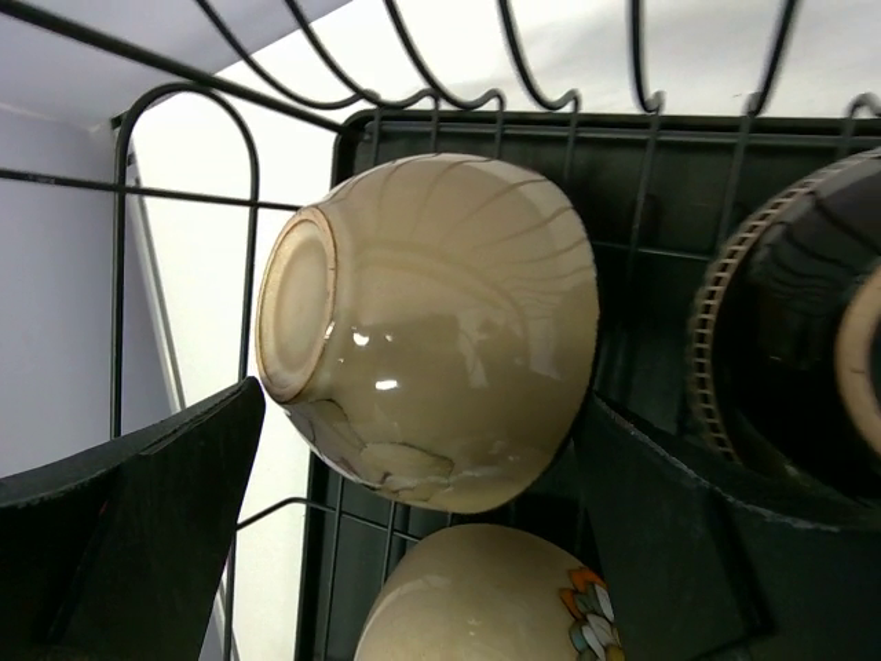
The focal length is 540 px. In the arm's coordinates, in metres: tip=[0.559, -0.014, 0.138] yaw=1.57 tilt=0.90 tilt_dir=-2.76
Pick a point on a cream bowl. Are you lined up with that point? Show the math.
Cream bowl: at (441, 331)
Spot straight below the gripper: (417, 398)
Offset right in the image ~ 0.020 m
Offset up in the image ~ 0.021 m
Image right, in the arm's axes = (cos(yaw), sin(yaw)) = (cos(1.57), sin(1.57)) = (0.001, 1.000)
Image up, in the arm's axes = (-sin(yaw), cos(yaw)) = (-1.000, 0.001)
Move = offset right * image right + offset up * image up = 0.020 * (0.001, 1.000) + 0.021 * (-1.000, 0.001) = (-0.021, 0.020) m
Target = tip + move = (0.559, -0.014) + (-0.021, 0.020) = (0.538, 0.006) m
Length of the move = sqrt((-0.021)**2 + 0.020**2) = 0.029 m
Lined up (within 0.02 m)? 0.029 >= 0.02, so no
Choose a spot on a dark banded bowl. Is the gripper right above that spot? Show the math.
Dark banded bowl: at (799, 344)
Spot straight below the gripper: (417, 398)
Offset right in the image ~ 0.089 m
Offset up in the image ~ 0.019 m
Image right, in the arm's axes = (cos(yaw), sin(yaw)) = (cos(1.57), sin(1.57)) = (0.001, 1.000)
Image up, in the arm's axes = (-sin(yaw), cos(yaw)) = (-1.000, 0.001)
Move = offset right * image right + offset up * image up = 0.089 * (0.001, 1.000) + 0.019 * (-1.000, 0.001) = (-0.019, 0.089) m
Target = tip + move = (0.559, -0.014) + (-0.019, 0.089) = (0.540, 0.075) m
Length of the move = sqrt((-0.019)**2 + 0.089**2) = 0.091 m
Lined up (within 0.02 m)? 0.091 >= 0.02, so no
